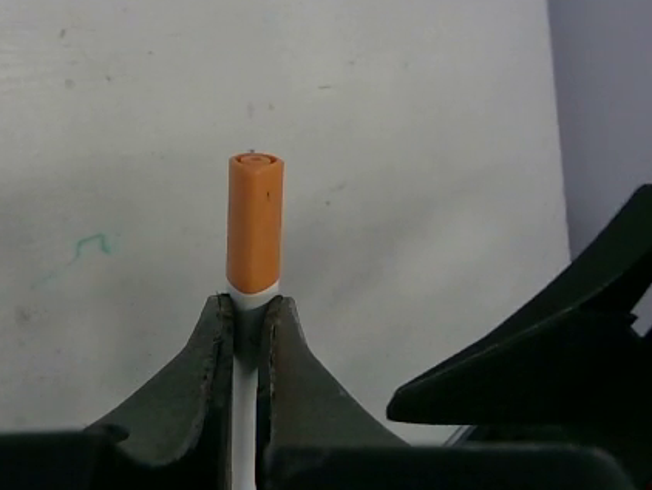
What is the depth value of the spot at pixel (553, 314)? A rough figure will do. Roughly 8 inches.
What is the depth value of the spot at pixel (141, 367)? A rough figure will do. Roughly 10 inches.
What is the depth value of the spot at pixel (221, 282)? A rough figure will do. Roughly 11 inches.
